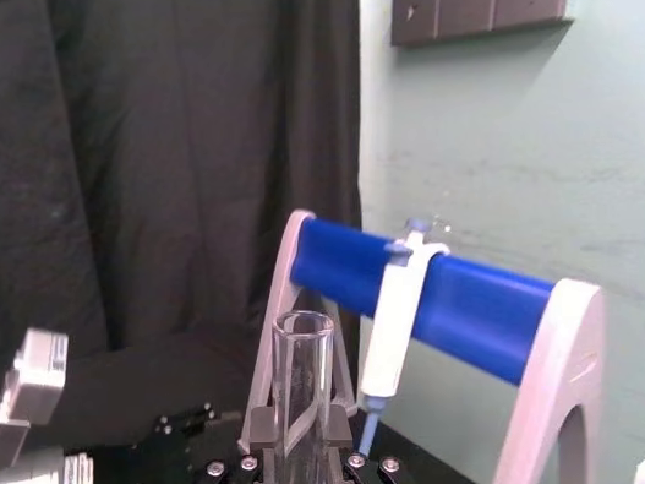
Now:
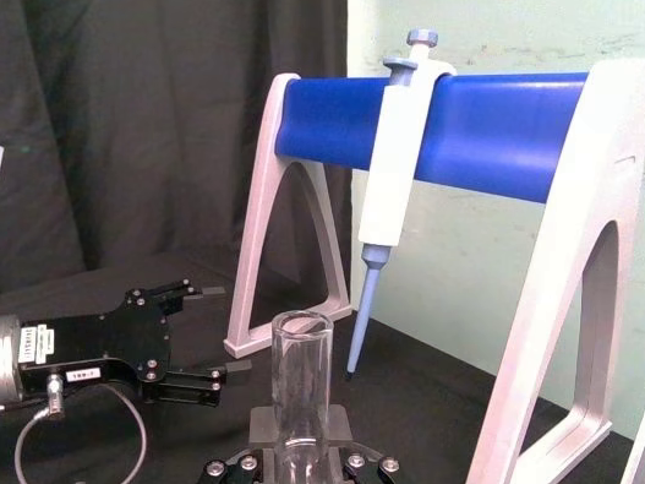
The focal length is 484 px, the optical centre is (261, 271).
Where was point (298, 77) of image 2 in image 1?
[312, 216]
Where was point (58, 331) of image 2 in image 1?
[96, 460]
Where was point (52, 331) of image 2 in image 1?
[91, 461]
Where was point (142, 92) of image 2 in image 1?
[170, 190]
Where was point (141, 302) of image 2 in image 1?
[168, 429]
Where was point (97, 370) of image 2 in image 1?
out of view
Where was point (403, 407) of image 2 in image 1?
out of view
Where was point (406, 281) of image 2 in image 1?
[413, 361]
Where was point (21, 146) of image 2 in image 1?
[60, 242]
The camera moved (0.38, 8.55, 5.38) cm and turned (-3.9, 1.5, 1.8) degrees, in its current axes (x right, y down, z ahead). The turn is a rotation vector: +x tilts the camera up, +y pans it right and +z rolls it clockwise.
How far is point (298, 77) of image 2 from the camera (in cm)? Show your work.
In image 1: (312, 216)
Lens distortion: small
Corrected for the turn = (312, 216) rotated by (3.9, -1.5, -1.8) degrees = (297, 181)
Shift in y = 181 − 77 = 104 px
Pixels from centre = 181 − 271 = -90 px
Depth = (focal length × move down − pixels from centre × move ahead) ÷ shift = (484 × 8.55 − (-90) × 5.38) ÷ 104 = (4138.2 − (-484.2)) ÷ 104 = 4622.4 ÷ 104 = 44.4 cm
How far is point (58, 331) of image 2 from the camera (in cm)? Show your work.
In image 1: (96, 460)
Lens distortion: small
Corrected for the turn = (96, 460) rotated by (3.9, -1.5, -1.8) degrees = (91, 430)
Shift in y = 430 − 331 = 99 px
Pixels from centre = 430 − 271 = 159 px
Depth = (focal length × move down − pixels from centre × move ahead) ÷ shift = (484 × 8.55 − 159 × 5.38) ÷ 99 = (4138.2 − 855.42) ÷ 99 = 3282.78 ÷ 99 = 33.2 cm
